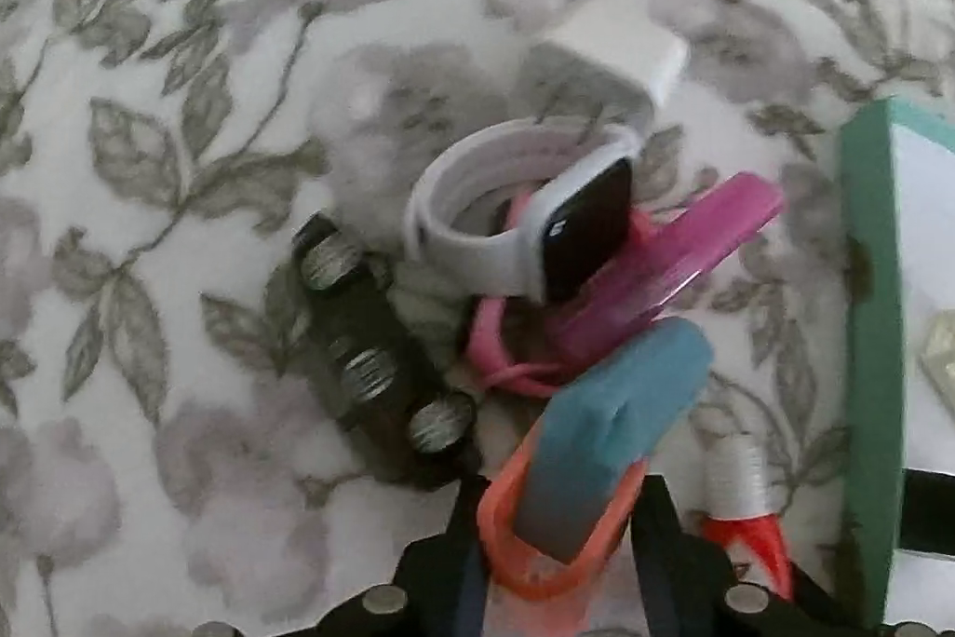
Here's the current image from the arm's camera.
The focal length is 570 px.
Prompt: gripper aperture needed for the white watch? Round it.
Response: 6 cm

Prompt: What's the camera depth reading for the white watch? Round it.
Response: 13 cm

